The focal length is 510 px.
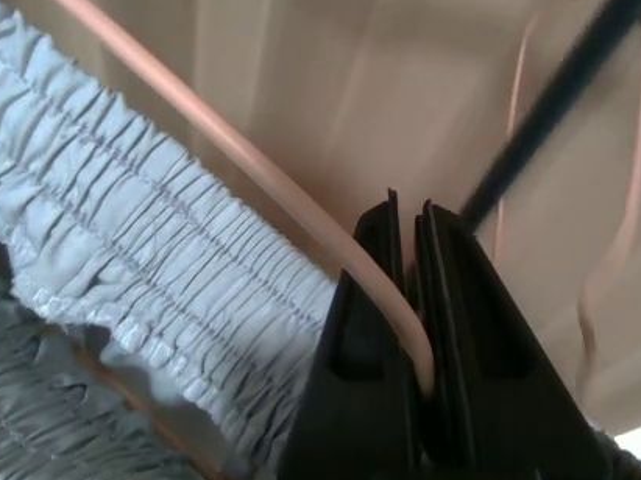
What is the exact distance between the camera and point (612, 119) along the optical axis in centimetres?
62.3

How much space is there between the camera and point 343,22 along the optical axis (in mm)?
562

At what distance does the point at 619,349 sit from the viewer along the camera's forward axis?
93.2cm

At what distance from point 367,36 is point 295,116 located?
6.27 inches

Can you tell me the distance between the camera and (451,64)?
0.582 metres

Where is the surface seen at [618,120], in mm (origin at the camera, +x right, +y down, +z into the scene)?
(387, -156, 622)

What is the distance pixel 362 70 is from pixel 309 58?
6.4 centimetres

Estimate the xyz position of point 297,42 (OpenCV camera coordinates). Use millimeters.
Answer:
(-26, -228, 592)

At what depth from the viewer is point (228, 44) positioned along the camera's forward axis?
62.3 centimetres

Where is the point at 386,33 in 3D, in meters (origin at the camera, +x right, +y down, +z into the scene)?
(0.074, -0.232, 0.565)

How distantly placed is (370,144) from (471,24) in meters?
0.212

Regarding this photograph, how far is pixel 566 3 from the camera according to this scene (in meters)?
0.494

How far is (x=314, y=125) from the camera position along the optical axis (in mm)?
696

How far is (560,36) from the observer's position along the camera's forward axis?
1.716ft

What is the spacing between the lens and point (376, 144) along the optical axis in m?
0.695
